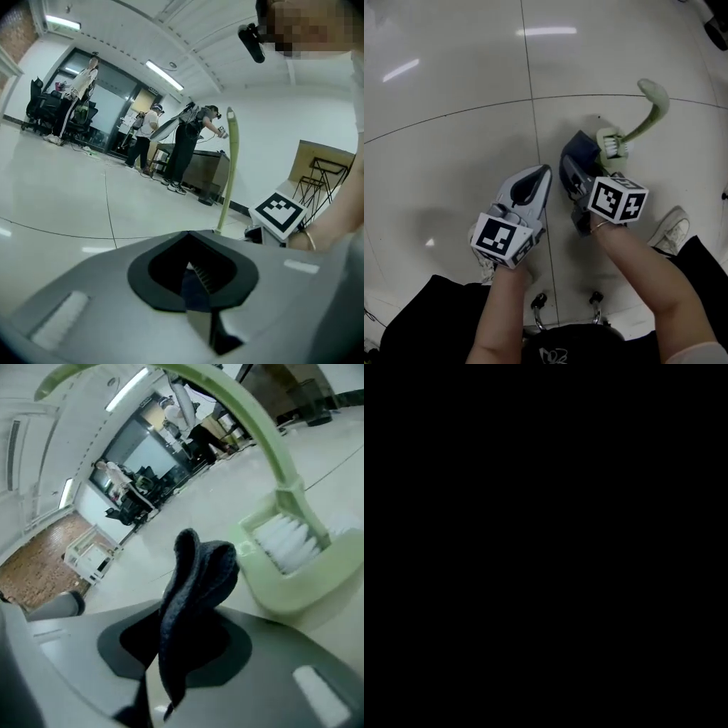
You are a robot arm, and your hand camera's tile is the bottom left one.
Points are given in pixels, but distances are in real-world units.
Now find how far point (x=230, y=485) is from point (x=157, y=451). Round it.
3.3 m

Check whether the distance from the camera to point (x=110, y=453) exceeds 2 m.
Yes

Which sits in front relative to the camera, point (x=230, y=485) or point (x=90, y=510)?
Point (x=230, y=485)

